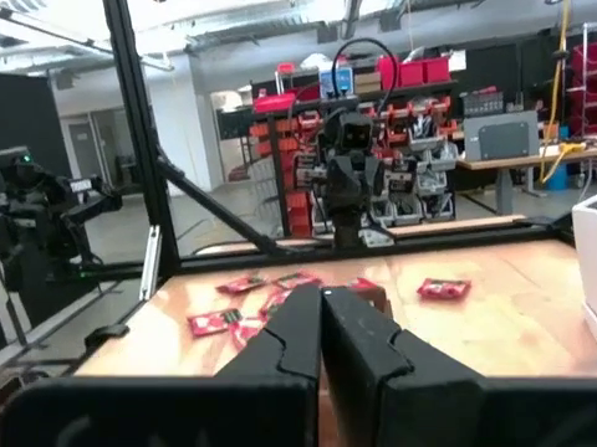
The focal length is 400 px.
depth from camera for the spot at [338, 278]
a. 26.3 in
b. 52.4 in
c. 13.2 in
a. 26.3 in

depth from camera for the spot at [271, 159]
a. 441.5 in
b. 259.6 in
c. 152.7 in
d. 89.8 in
d. 89.8 in

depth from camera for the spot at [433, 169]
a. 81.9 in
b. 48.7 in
a. 81.9 in

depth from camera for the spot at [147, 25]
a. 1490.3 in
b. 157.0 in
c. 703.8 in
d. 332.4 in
b. 157.0 in

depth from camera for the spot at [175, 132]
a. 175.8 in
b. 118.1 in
a. 175.8 in

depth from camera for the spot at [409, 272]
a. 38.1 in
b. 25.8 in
b. 25.8 in

